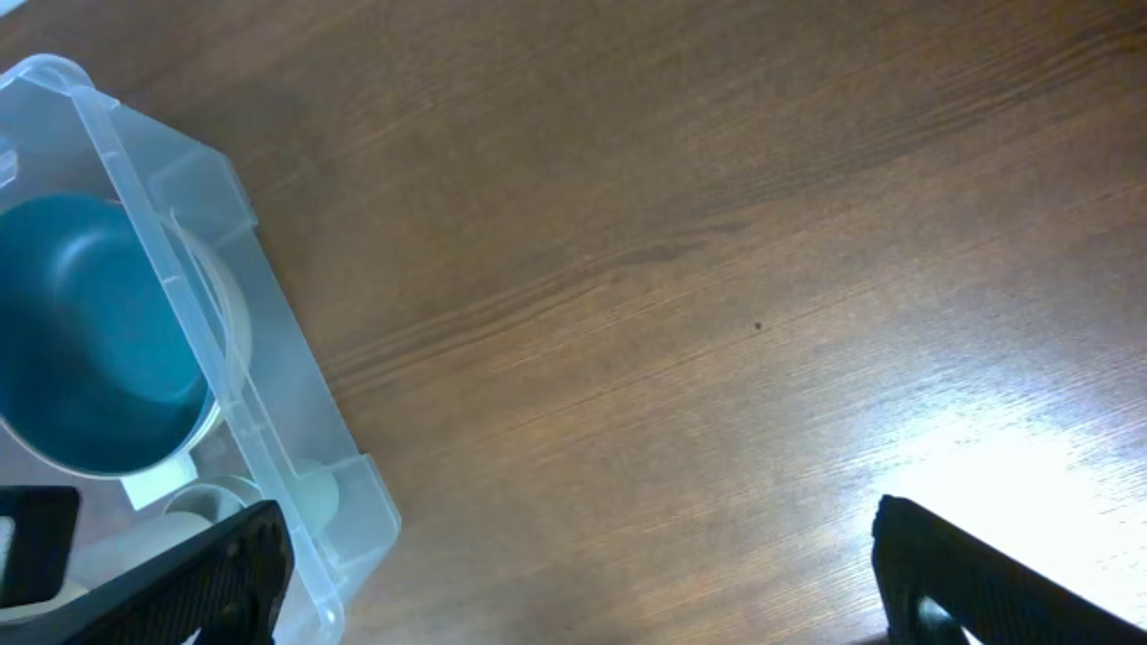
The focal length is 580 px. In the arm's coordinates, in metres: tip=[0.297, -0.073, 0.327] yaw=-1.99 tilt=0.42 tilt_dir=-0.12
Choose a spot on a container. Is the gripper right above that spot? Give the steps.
Container: pixel (269, 373)
Spot straight below the gripper: (632, 357)
Gap right in the picture ≈ -0.253 m
Gap up in the picture ≈ -0.011 m
Picture right, in the arm's axes = (cos(yaw), sin(yaw)) = (cos(-1.99), sin(-1.99)) = (-0.407, -0.913)
Picture up, in the arm's axes = (-sin(yaw), cos(yaw)) = (0.913, -0.407)
Move = gap right × picture right + gap up × picture up = -0.253 × (-0.407, -0.913) + (-0.011) × (0.913, -0.407) = (0.093, 0.235) m
Goal = tip + move = (0.297, -0.073) + (0.093, 0.235) = (0.390, 0.162) m
Length of the move = √(0.093² + 0.235²) = 0.253 m
Lined up (within 0.02 m)? 0.253 ≥ 0.02, so no
